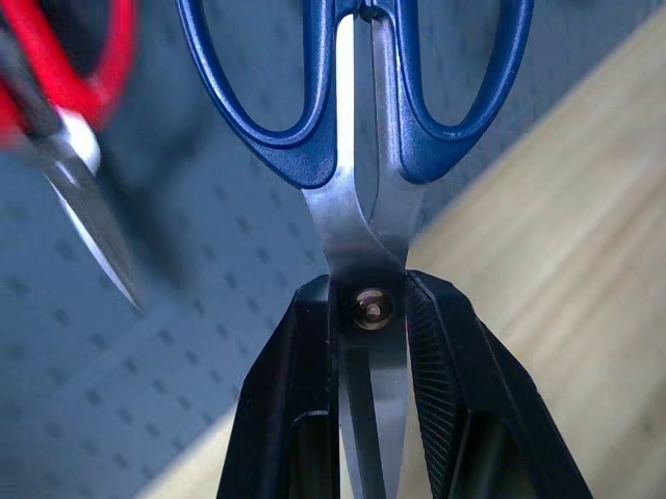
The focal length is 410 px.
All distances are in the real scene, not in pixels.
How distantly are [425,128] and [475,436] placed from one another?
0.057 m

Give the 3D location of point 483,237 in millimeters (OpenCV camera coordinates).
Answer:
(114, -11, 310)

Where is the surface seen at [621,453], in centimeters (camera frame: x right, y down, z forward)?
(13.7, 9.5, 19.1)

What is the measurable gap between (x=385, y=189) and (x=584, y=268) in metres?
0.229

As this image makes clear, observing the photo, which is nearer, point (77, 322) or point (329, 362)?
point (329, 362)

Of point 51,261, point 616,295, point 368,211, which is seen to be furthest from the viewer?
point 616,295

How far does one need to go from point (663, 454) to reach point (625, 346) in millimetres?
55

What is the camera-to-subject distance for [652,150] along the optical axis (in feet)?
0.985

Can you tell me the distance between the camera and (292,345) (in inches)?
2.82

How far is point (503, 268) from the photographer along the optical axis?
0.285 m

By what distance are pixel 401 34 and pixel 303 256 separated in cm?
18.9

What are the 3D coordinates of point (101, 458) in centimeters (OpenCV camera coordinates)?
(-13.8, 12.4, 24.4)

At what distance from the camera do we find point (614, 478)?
0.610 feet

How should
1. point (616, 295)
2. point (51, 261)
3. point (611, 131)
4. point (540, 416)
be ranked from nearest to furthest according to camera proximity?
point (540, 416), point (51, 261), point (616, 295), point (611, 131)

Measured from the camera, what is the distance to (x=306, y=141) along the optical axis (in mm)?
82

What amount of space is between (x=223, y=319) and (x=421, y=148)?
0.633 ft

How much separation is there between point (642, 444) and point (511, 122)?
9.78 inches

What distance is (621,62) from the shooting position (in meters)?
0.384

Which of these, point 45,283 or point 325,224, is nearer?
point 325,224

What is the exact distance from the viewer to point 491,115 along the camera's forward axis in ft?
0.280

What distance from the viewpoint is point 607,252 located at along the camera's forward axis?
0.261 metres

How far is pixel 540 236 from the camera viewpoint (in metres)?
0.289

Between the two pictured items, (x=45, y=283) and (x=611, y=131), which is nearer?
(x=45, y=283)
